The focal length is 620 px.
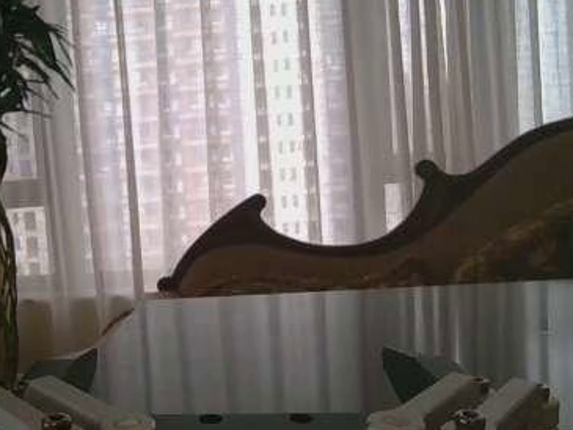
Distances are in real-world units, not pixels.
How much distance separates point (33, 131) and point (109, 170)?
1.250 ft

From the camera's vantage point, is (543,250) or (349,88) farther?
(349,88)

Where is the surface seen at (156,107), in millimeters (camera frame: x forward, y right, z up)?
(2578, -555, 457)

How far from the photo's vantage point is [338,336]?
0.571 meters

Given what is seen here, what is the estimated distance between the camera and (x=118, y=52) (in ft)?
8.354

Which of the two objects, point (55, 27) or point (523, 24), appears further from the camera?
point (523, 24)

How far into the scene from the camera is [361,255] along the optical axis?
2000 mm

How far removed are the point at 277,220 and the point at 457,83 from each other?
935 mm

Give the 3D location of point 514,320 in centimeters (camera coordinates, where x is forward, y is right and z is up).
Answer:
(61.3, 21.3, -10.0)

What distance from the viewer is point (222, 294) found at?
1.772 meters

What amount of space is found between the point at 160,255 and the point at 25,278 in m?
0.622

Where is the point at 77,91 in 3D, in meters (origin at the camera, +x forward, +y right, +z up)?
(2.540, -0.887, 0.525)

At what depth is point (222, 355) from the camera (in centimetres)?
50.6

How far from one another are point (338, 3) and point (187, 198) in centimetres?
102.2

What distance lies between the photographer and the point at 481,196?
205.9 cm

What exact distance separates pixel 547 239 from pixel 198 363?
1558mm

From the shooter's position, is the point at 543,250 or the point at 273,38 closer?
the point at 543,250

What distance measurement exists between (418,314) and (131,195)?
2.100 metres

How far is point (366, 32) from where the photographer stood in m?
2.616

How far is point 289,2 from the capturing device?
258.8 centimetres

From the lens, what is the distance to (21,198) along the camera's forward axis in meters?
2.600
